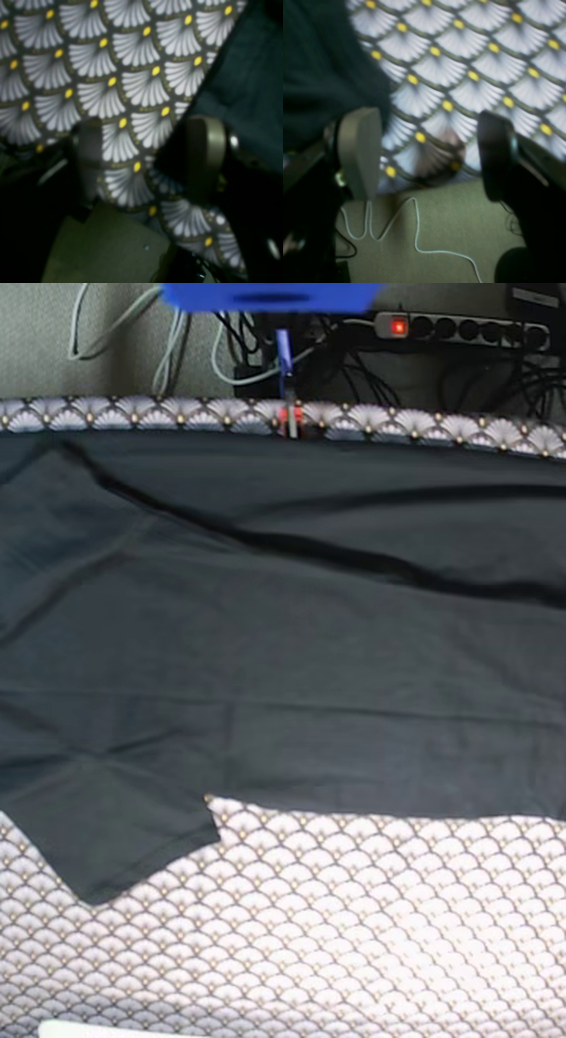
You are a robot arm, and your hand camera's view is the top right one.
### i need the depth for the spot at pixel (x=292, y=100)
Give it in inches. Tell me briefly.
The camera is separated from the spot at pixel (x=292, y=100) by 4.6 in.

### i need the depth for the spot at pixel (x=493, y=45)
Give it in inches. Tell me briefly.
The camera is separated from the spot at pixel (x=493, y=45) by 5.7 in.

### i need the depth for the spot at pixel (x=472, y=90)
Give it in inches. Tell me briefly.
The camera is separated from the spot at pixel (x=472, y=90) by 5.4 in.

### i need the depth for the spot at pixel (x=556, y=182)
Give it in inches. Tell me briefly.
The camera is separated from the spot at pixel (x=556, y=182) by 2.5 in.

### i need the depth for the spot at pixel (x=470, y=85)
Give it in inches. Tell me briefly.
The camera is separated from the spot at pixel (x=470, y=85) by 5.5 in.

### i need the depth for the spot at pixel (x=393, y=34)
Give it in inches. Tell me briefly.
The camera is separated from the spot at pixel (x=393, y=34) by 5.7 in.

